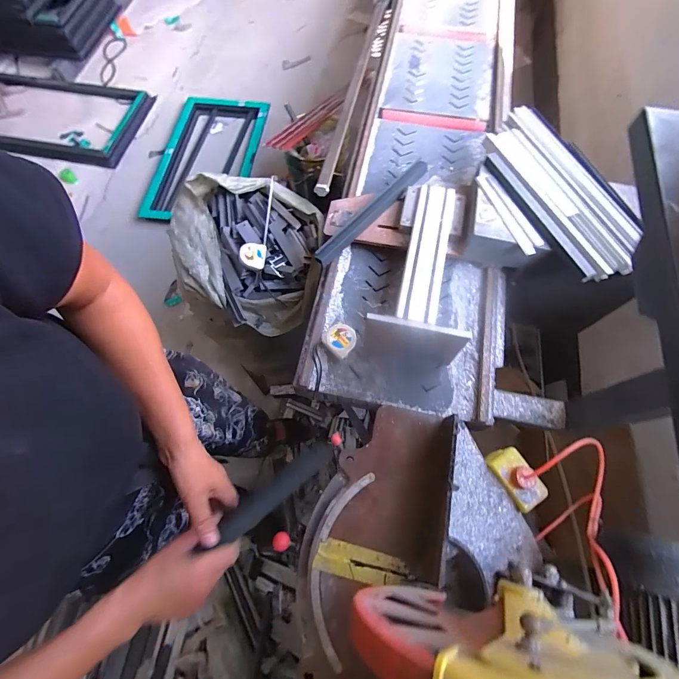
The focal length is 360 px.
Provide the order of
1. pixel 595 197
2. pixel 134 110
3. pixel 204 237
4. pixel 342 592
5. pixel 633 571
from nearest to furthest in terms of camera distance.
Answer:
1. pixel 633 571
2. pixel 342 592
3. pixel 595 197
4. pixel 204 237
5. pixel 134 110

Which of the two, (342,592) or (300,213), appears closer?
(342,592)

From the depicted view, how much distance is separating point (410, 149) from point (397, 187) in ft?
0.743

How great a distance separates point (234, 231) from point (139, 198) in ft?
4.346

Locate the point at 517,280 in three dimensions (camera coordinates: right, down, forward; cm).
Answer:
(42.6, -14.3, 85.4)

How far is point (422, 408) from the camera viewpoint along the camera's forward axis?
72.5 cm

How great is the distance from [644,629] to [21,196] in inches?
29.42

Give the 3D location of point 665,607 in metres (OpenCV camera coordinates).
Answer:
(0.392, 0.321, 0.427)

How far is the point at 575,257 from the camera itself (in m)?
0.708

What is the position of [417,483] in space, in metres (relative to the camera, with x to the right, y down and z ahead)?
(0.142, 0.262, 0.646)

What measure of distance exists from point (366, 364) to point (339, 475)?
0.757 ft

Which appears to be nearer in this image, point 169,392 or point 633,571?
point 169,392

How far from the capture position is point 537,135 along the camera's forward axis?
0.837 meters

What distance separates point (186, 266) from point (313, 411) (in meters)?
0.713

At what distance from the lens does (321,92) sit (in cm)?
245.4

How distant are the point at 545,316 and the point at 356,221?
60.2 centimetres

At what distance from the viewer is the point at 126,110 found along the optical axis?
212.8cm

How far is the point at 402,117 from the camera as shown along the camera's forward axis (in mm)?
1062

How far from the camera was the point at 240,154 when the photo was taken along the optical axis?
2005 mm

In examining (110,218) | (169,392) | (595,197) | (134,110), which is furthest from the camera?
(134,110)

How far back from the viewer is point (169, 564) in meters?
0.419

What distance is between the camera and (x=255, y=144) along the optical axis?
79.54 inches
